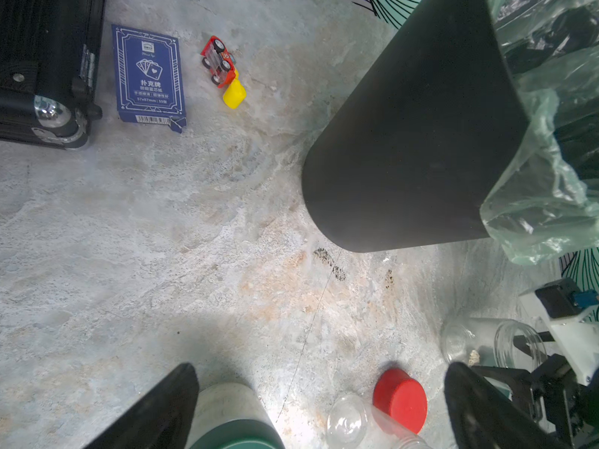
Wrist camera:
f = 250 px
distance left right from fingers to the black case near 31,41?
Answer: left by 218 millimetres
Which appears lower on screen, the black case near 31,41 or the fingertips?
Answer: the fingertips
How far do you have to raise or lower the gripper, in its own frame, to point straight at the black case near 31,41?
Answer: up by 121 millimetres
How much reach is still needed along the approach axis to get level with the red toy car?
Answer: 282 millimetres
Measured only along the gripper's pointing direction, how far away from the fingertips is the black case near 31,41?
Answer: 167 millimetres
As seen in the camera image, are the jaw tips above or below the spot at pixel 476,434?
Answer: above
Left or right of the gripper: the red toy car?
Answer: left
